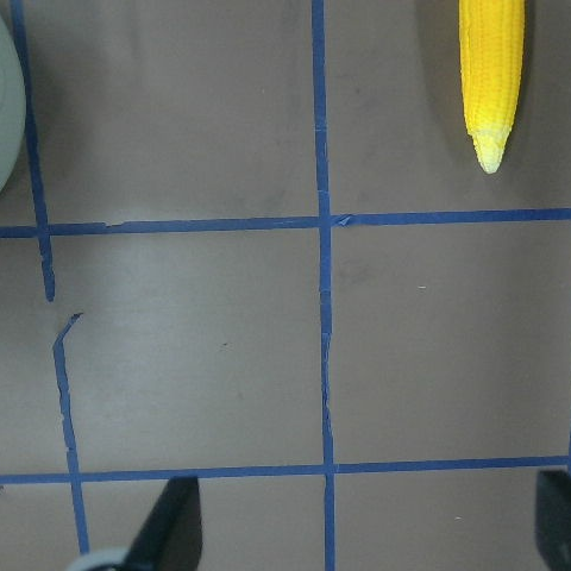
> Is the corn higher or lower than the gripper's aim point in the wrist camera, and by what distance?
The corn is 0.193 m up.
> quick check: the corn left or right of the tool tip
Right!
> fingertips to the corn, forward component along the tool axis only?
0.281 m from the fingertips.
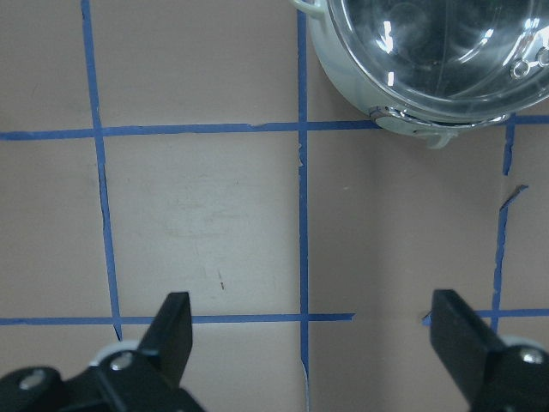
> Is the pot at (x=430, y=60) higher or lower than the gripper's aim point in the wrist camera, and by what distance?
The pot at (x=430, y=60) is 0.130 m up.
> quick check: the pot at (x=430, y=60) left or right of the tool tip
Right!
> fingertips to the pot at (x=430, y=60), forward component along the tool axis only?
0.283 m from the fingertips.
